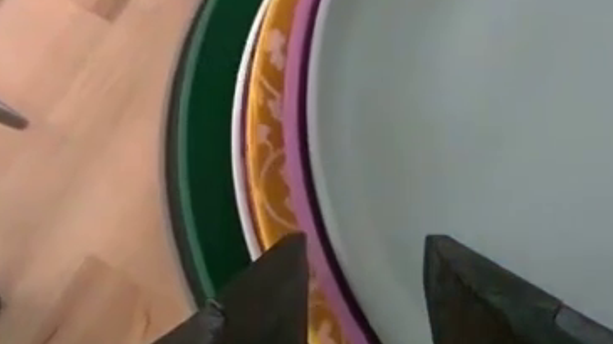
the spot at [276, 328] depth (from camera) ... 69 millimetres.
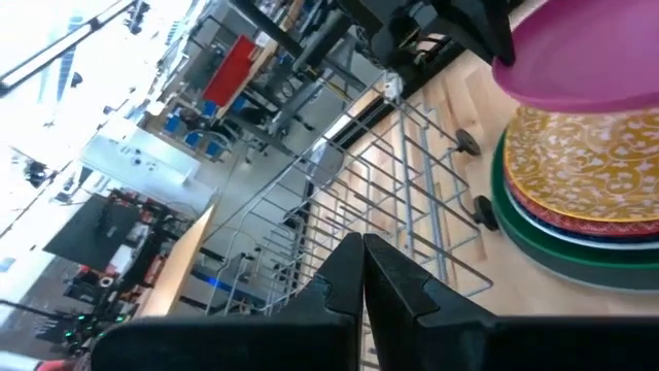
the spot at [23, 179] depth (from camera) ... 3976 millimetres.
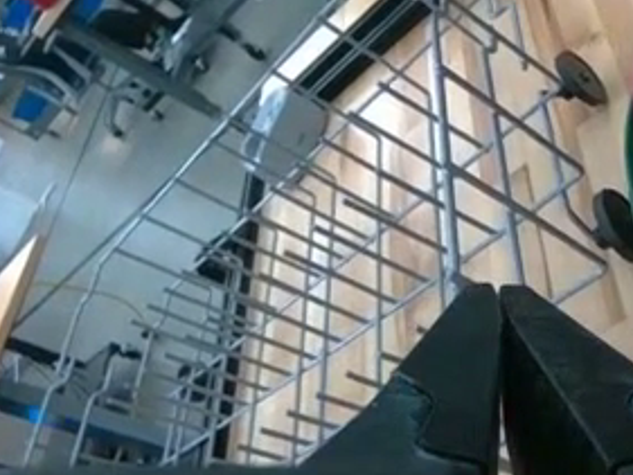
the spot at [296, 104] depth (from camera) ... 812 millimetres.
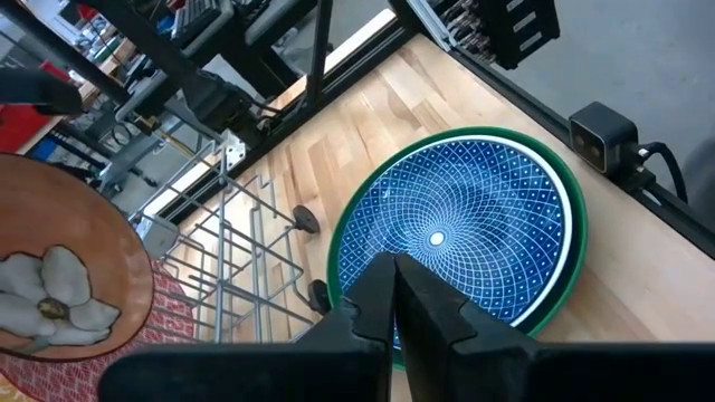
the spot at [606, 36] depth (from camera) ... 1483 millimetres.
